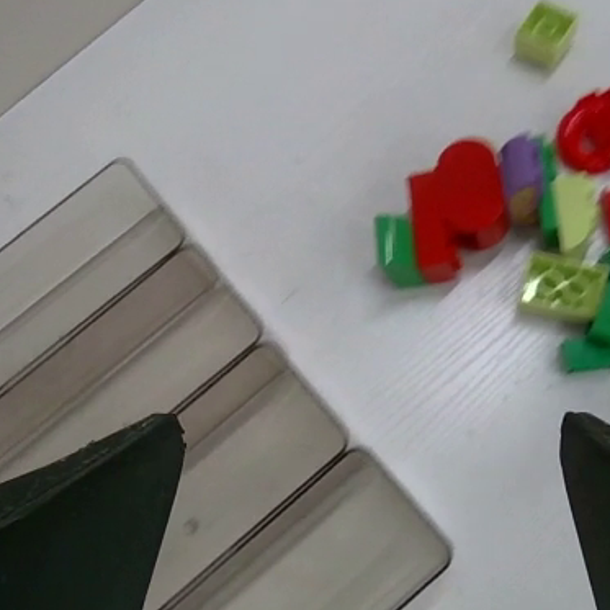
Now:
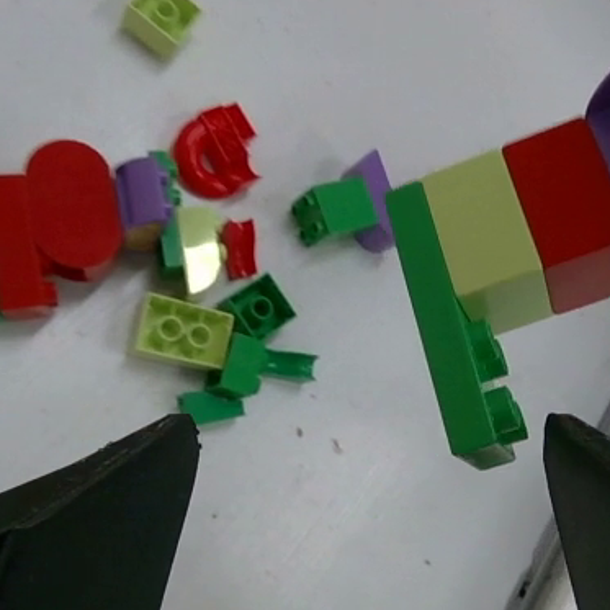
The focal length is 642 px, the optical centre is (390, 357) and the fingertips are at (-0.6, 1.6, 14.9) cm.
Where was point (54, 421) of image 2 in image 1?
[459, 361]
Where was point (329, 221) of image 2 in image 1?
out of view
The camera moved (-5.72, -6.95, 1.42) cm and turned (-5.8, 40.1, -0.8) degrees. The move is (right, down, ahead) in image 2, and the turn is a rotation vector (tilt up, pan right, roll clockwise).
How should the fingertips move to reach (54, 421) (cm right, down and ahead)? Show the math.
In image 1: (459, 361)
Lens distortion: small
With the camera's turn undone = (459, 361) rotated by (5.8, -40.1, 0.8) degrees = (-43, 284)
Parallax in y = 284 - 421 = -137 px
Pixels from centre = 284 - 357 = -73 px
Depth = (focal length * move down - pixels from centre * move ahead) / parallax = (642 * (-6.95) - (-73) * 1.42) / (-137) = (-4461.9 - (-103.66)) / (-137) = -4358.24 / (-137) = 31.8 cm
Right of the camera: about -16.8 cm
Down from the camera: about 3.2 cm
From the fingertips = (right, down, depth) - fingertips = (-16.8, 3.2, 31.8) - (-0.6, 1.6, 14.9) = (-16.2, 1.6, 16.9) cm
Between the fingers? no
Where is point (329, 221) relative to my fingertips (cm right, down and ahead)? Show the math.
In image 1: out of view, so can't triangulate
Estimated depth: about 39.1 cm
Right of the camera = (x - centre x) * depth / focal length = (329 - 390) * 39.1 / 642 = -3.7 cm
Down from the camera = (y - centre y) * depth / focal length = (221 - 357) * 39.1 / 642 = -8.3 cm
From the fingertips = (right, down, depth) - fingertips = (-3.7, -8.3, 39.1) - (-0.6, 1.6, 14.9) = (-3.1, -9.9, 24.2) cm
Between the fingers? no
